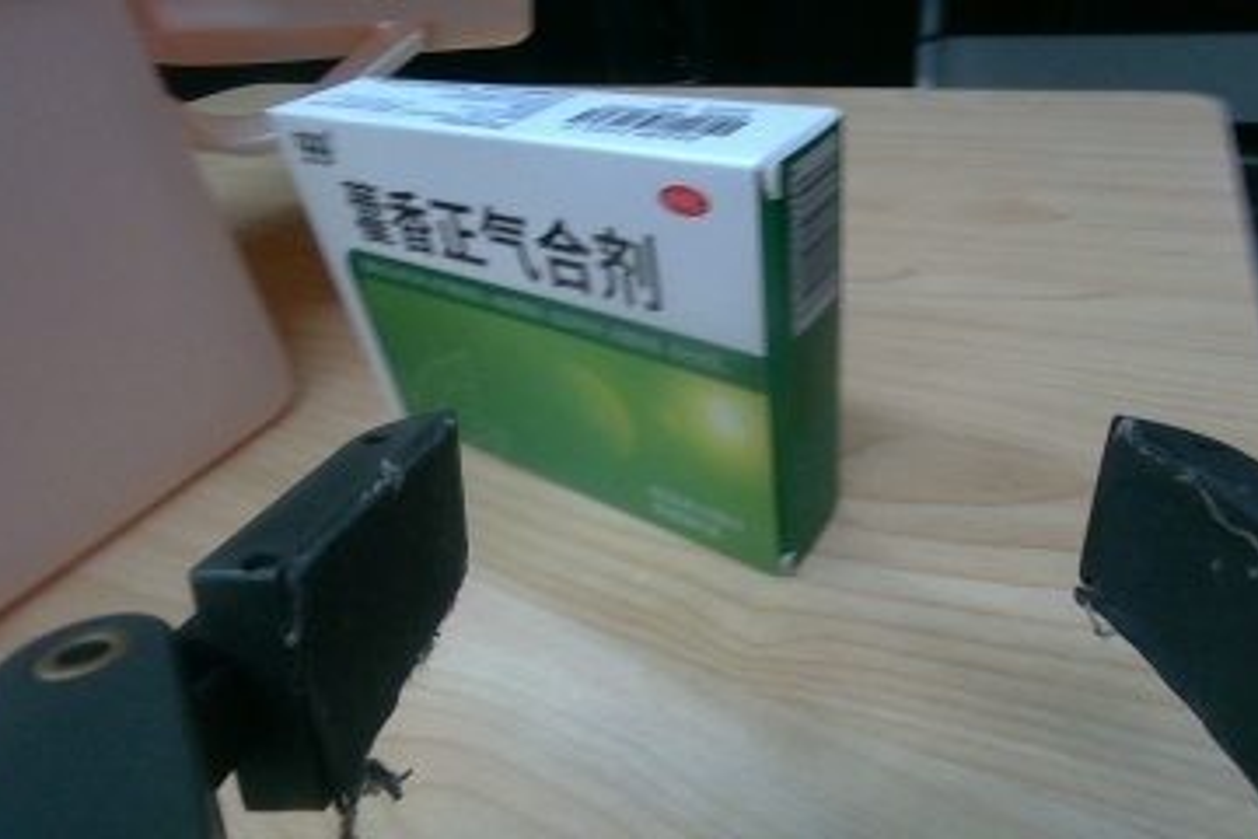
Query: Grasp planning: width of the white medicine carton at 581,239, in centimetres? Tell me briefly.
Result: The white medicine carton at 581,239 measures 9.3 cm across.
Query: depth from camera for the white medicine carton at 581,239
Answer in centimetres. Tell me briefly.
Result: The camera is separated from the white medicine carton at 581,239 by 14.6 cm.
